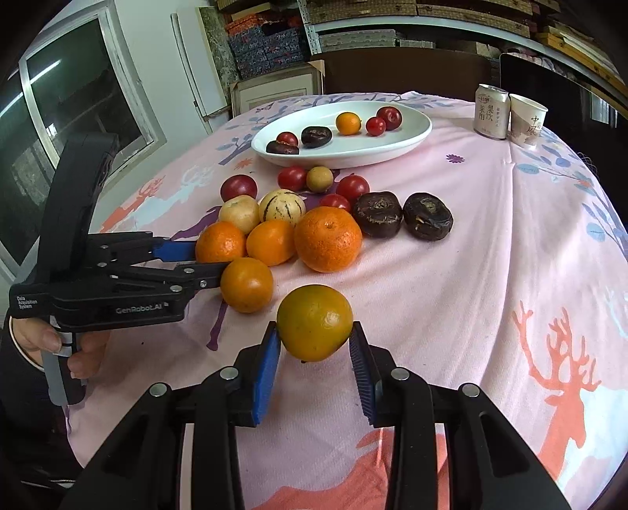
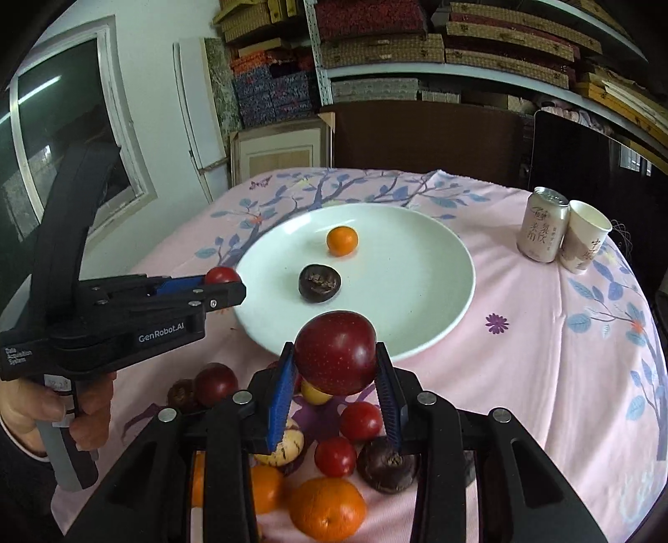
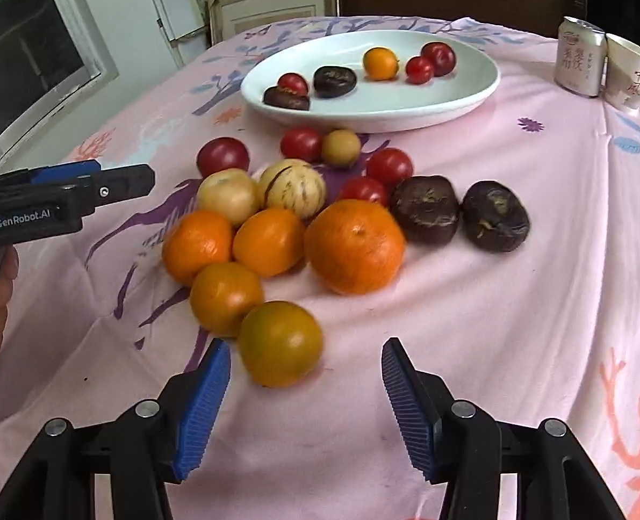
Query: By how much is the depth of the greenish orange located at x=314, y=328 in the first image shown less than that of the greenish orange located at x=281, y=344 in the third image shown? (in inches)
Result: 0.9
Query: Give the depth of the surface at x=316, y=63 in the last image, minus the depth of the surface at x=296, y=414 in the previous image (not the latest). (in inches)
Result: 6.6
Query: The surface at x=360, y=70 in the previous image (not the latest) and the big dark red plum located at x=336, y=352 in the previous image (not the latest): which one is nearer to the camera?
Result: big dark red plum located at x=336, y=352 in the previous image (not the latest)
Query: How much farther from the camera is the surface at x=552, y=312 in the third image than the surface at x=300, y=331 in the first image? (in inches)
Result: 1.3
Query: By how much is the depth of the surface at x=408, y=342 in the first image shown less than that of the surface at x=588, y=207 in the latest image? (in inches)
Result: 1.6
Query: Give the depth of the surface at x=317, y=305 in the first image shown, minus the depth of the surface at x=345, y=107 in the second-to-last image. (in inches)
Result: -33.1
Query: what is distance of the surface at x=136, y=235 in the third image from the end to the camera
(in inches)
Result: 7.0
